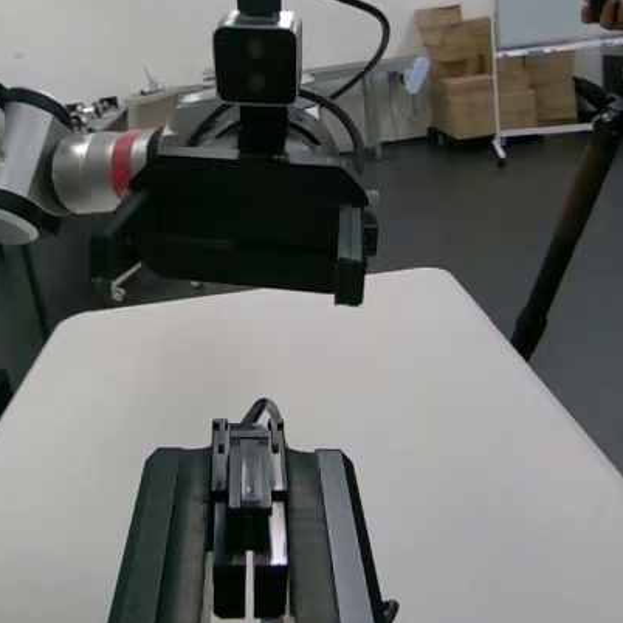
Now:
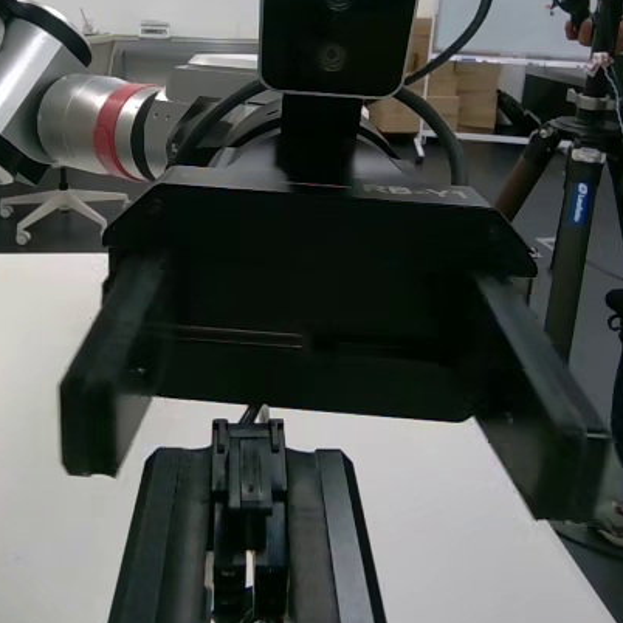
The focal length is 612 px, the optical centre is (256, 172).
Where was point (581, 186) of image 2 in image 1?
out of view
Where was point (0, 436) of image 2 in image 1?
[104, 481]
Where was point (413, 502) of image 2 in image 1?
[512, 513]
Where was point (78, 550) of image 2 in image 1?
hidden
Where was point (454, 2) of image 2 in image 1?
out of view
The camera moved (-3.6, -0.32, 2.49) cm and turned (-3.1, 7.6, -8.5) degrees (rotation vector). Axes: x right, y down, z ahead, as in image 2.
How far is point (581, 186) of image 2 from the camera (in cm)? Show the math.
Same point in image 1: out of view, so can't triangulate
Depth by eye ≈ 88.3 cm
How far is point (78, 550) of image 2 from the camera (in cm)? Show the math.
Same point in image 1: hidden, so can't triangulate
Depth by eye ≈ 52.1 cm
